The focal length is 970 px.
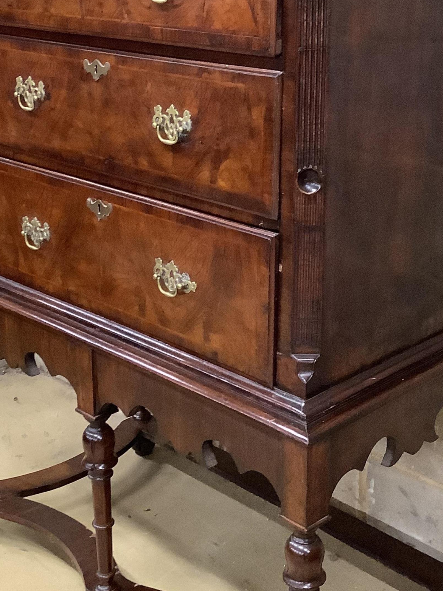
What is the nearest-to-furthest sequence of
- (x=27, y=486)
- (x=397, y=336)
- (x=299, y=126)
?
1. (x=299, y=126)
2. (x=397, y=336)
3. (x=27, y=486)

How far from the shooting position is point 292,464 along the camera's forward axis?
1336 mm

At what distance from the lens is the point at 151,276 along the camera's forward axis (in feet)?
4.96

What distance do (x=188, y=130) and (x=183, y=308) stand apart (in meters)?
0.27

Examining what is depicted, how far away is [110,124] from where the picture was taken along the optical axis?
1.50m

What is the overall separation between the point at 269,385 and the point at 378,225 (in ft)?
0.89

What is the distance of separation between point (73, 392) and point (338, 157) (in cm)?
165

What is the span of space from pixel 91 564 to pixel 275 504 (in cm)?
47

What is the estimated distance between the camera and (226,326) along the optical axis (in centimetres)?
141

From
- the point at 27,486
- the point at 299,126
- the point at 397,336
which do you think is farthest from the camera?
the point at 27,486

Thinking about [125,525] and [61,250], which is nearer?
[61,250]

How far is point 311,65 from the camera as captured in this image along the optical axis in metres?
1.20

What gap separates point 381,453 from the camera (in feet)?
6.78

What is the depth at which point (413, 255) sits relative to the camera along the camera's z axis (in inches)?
57.2

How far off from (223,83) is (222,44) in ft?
0.18

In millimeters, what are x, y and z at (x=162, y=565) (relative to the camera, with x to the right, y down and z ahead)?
(-120, 549, 2035)

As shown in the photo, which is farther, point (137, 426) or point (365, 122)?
point (137, 426)

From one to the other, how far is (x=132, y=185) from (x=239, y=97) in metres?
0.30

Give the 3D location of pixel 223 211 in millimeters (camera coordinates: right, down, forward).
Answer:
(3, -120, 1376)

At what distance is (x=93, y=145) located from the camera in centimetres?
154

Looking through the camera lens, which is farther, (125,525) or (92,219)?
(125,525)

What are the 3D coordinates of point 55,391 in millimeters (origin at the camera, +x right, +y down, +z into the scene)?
(-468, 268, 2776)

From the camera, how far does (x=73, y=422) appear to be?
2598mm
